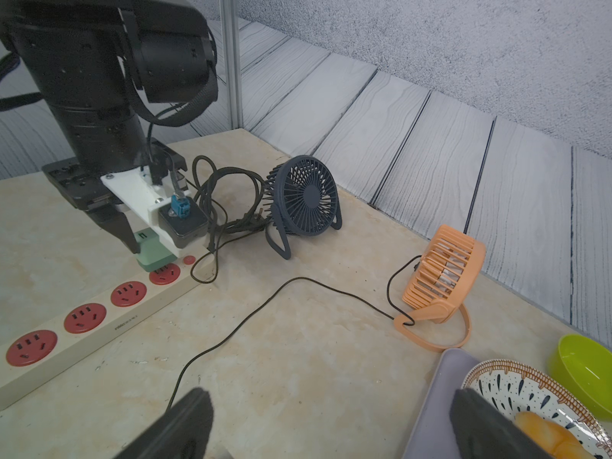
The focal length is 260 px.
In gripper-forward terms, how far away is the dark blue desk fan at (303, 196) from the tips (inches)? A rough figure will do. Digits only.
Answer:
14
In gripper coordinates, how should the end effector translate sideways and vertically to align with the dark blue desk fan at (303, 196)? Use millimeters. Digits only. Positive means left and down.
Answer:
(+53, +34)
